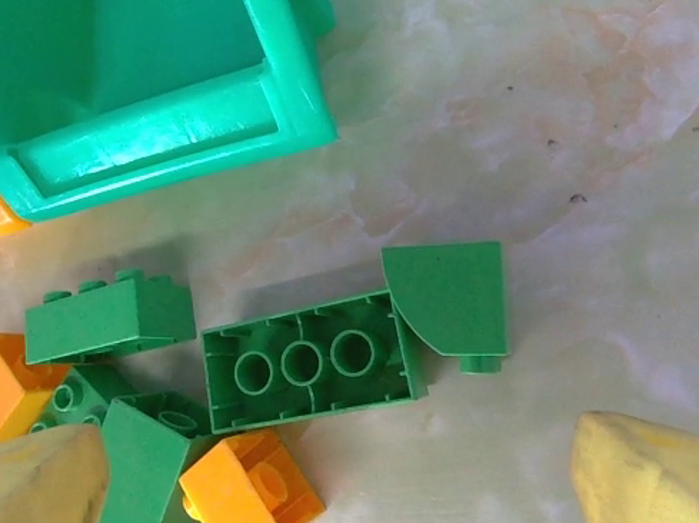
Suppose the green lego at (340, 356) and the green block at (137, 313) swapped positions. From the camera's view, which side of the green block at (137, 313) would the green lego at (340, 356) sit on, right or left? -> left
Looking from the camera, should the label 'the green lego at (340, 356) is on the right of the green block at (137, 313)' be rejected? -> no
